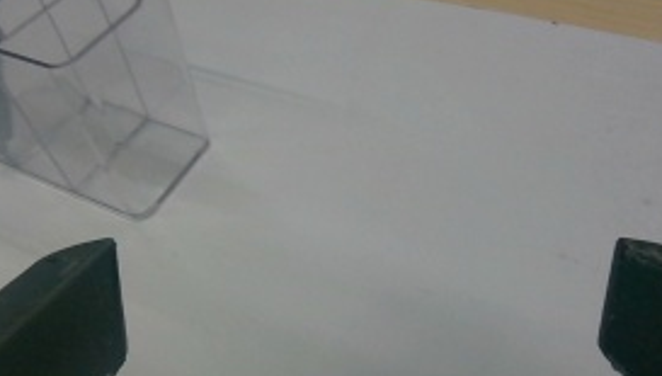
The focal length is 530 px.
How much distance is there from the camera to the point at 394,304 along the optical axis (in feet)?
0.681

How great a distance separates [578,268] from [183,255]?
0.542 feet

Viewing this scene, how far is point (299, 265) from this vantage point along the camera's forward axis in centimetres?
22.1

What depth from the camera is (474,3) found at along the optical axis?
0.375 meters

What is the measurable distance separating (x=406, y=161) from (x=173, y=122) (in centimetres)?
11.1

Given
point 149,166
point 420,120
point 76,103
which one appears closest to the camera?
point 76,103

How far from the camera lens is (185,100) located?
24.4cm

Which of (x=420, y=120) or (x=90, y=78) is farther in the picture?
(x=420, y=120)

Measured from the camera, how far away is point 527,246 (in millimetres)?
223

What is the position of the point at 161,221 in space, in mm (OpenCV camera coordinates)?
(-78, 16, 239)

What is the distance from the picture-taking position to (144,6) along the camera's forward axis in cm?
19.7

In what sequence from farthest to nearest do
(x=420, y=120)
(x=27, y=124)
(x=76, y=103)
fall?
(x=420, y=120)
(x=27, y=124)
(x=76, y=103)

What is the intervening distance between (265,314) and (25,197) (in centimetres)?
14.0

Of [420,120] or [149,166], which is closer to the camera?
[149,166]

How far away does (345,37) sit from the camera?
0.324 m

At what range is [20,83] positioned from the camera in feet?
0.628

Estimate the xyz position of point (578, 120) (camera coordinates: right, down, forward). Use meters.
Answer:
(0.124, -0.034, 0.271)

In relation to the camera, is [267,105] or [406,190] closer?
[406,190]

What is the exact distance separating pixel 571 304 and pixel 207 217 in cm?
15.7

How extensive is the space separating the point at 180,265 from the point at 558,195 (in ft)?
0.559

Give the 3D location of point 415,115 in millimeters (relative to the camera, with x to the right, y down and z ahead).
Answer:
(43, -37, 277)

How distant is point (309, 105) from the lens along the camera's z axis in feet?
0.937

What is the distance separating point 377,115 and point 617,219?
0.400 ft
